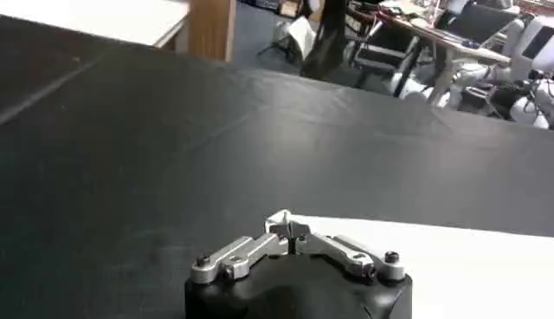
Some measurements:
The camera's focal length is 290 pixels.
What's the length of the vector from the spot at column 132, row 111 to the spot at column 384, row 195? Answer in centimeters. around 29.3 centimeters
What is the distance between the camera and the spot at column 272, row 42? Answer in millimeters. around 3696 millimeters
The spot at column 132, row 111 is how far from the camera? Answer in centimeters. around 32.5 centimeters
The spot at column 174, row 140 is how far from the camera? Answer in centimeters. around 29.7 centimeters
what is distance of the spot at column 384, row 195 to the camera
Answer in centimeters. around 29.8 centimeters
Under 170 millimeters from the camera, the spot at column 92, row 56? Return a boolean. false
